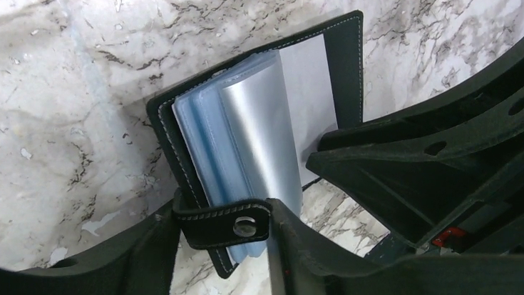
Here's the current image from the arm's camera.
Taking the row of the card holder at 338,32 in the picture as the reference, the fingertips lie below it.
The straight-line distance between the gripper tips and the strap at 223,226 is 1.7 centimetres.
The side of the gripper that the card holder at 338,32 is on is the right.
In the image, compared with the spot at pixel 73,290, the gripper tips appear higher.
